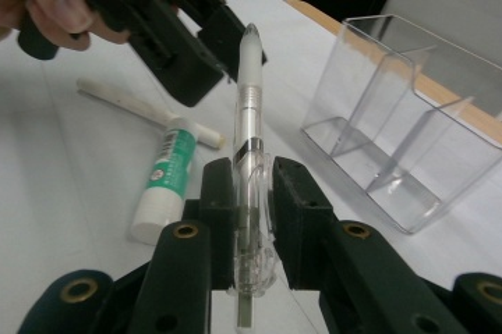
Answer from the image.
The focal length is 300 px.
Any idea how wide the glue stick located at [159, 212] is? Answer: 2.4 centimeters
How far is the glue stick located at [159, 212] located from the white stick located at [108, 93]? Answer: 14.5 centimeters
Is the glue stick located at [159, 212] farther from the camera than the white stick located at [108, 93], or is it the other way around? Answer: the white stick
